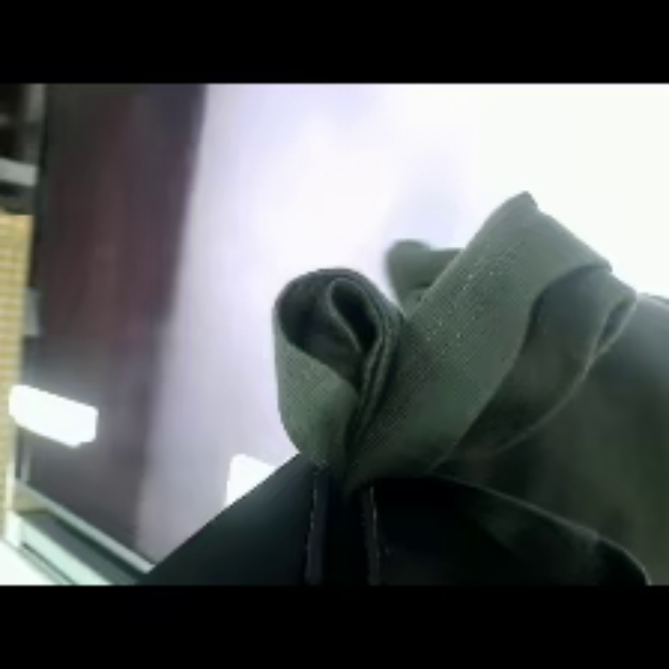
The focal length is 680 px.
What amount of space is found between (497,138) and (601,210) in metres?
0.086

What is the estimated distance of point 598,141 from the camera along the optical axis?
383 mm

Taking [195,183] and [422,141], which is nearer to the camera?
[422,141]

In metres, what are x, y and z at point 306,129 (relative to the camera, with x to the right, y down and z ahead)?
(0.012, -0.193, 0.546)

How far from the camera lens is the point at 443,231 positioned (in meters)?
0.446

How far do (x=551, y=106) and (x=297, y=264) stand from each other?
0.214 meters

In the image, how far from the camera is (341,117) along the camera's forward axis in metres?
0.519

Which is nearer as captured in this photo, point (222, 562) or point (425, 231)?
point (222, 562)

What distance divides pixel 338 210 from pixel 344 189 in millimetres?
16

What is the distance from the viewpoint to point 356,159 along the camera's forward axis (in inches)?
19.93

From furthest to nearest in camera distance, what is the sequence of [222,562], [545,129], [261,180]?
[261,180]
[545,129]
[222,562]

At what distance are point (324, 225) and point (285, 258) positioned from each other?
0.046m

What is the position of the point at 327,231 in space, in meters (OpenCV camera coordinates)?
(0.027, -0.107, 0.522)

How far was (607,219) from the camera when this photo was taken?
373 millimetres

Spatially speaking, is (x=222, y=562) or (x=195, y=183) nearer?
(x=222, y=562)

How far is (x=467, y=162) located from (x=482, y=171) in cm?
1.4

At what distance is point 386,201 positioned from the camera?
0.482 m

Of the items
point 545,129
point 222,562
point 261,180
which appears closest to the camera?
point 222,562

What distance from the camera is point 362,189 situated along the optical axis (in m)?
0.499

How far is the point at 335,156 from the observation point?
521mm

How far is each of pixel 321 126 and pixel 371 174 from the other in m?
0.071

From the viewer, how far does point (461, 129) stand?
1.460 feet

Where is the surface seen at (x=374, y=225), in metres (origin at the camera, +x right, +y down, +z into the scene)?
(0.060, -0.104, 0.488)
